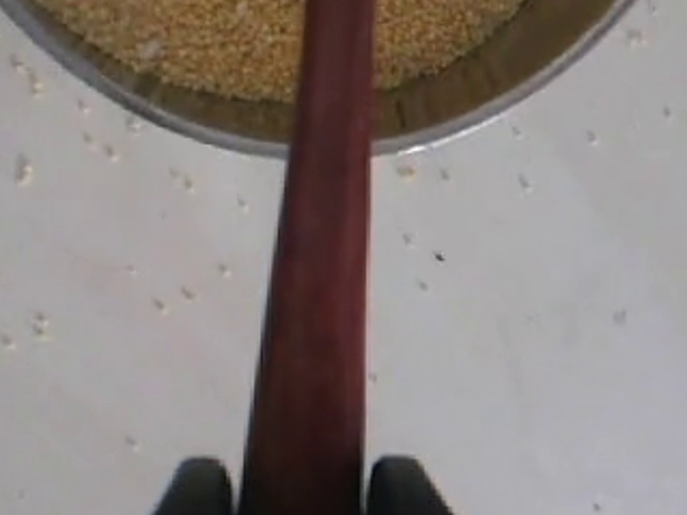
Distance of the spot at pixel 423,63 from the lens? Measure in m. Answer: 0.208
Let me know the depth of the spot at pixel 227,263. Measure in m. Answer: 0.259
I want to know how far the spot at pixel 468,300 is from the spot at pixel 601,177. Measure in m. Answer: 0.047
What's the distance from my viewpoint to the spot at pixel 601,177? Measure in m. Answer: 0.280
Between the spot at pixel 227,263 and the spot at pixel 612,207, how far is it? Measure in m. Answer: 0.104
